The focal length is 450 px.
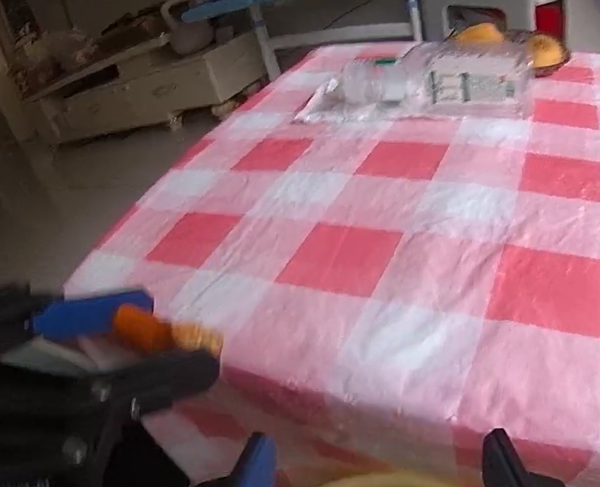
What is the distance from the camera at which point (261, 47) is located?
1548mm

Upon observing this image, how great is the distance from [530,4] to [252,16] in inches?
37.11

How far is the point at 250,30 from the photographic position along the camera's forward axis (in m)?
1.578

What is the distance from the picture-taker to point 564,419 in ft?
0.428

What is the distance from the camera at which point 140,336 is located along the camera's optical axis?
173 millimetres

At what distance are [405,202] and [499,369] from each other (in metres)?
0.130

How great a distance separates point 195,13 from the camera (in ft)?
3.904

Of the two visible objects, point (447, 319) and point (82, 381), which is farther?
point (447, 319)

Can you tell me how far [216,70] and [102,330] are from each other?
4.978 ft

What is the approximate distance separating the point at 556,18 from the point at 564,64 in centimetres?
83.1

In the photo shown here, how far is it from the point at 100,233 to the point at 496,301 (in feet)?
4.548

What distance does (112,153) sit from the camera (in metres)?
1.944

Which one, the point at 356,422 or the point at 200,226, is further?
the point at 200,226

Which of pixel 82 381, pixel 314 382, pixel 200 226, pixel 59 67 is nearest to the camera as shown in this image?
pixel 82 381

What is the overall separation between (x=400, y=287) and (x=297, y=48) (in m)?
1.640

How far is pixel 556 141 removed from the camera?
0.914 ft

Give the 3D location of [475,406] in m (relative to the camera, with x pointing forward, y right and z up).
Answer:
(0.147, 0.064, -0.059)

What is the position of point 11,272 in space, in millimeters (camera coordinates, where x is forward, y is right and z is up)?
(1457, -1123, -48)

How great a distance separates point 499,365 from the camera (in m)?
0.157

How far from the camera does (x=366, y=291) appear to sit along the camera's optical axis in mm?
212

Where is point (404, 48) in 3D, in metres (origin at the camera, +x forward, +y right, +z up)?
(0.508, 0.117, 0.248)

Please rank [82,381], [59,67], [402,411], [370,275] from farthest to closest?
1. [59,67]
2. [370,275]
3. [402,411]
4. [82,381]

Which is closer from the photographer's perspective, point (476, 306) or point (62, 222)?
point (476, 306)
